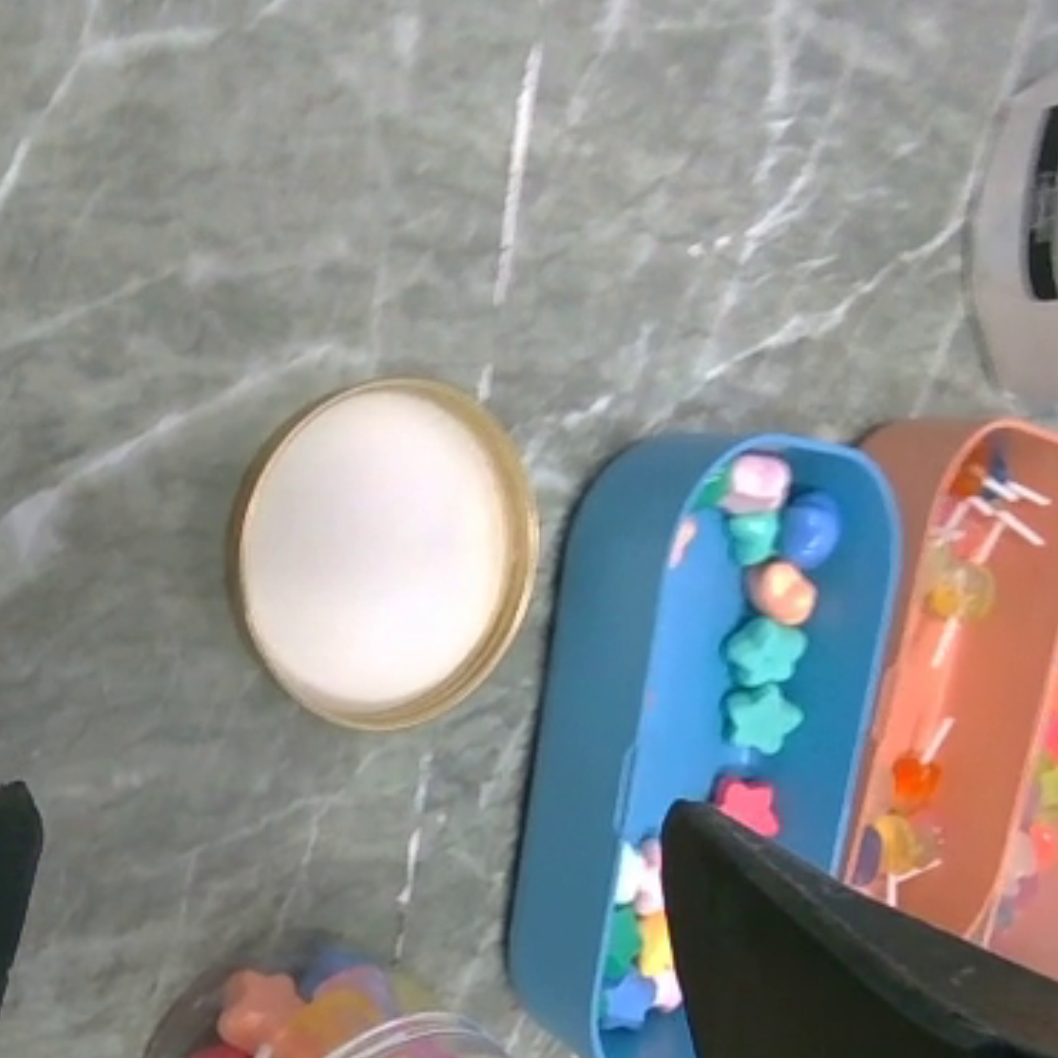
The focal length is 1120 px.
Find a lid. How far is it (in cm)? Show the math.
Position in the image: (386, 509)
Edges: (384, 380), (384, 728)
Size in the image = 728 - 380 = 348 px
Actual size ~ 8.6 cm
Distance = focal length * actual size / size in the image = 1120 * 8.6 / 348 = 27.7 cm
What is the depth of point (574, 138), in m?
0.286
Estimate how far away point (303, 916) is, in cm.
29.3
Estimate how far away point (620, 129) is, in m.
0.293
